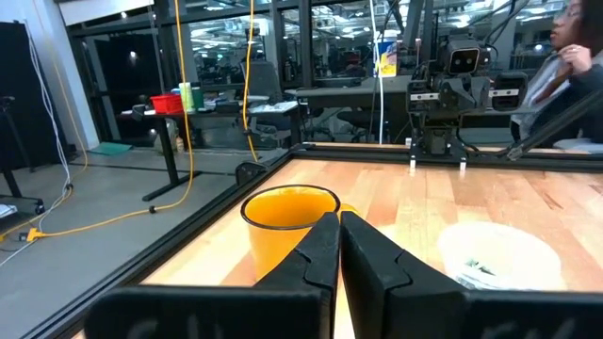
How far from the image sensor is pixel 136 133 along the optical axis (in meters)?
4.695

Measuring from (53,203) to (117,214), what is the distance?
844 mm

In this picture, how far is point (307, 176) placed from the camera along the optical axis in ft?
2.329

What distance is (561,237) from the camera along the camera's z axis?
0.418m

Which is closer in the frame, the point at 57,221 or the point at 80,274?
the point at 80,274

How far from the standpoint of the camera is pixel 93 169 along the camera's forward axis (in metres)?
3.930

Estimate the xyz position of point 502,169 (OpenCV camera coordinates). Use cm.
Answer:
(44.6, -0.8, 67.8)

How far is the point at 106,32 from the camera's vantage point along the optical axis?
162.70 inches

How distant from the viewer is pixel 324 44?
1.218 metres

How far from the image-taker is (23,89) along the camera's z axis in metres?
3.484

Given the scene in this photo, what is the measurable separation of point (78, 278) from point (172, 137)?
6.906ft

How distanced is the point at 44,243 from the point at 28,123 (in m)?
2.151

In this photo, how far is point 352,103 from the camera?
1124 millimetres

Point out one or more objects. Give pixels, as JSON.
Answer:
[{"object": "person", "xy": [565, 81]}]

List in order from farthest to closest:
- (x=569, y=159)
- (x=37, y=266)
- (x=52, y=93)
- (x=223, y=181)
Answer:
(x=52, y=93), (x=223, y=181), (x=37, y=266), (x=569, y=159)

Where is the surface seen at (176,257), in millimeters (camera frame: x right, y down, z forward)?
(-180, 120, 429)

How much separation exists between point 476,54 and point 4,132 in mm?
4522

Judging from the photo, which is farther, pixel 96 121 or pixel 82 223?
pixel 96 121
